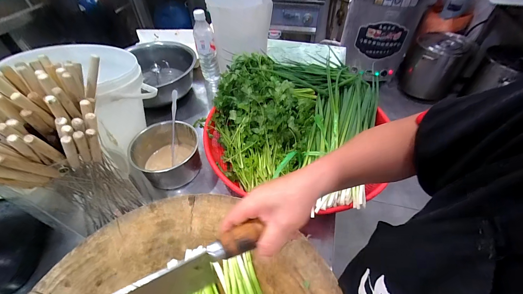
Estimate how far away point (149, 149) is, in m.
0.52
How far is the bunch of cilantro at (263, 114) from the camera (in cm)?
59.0
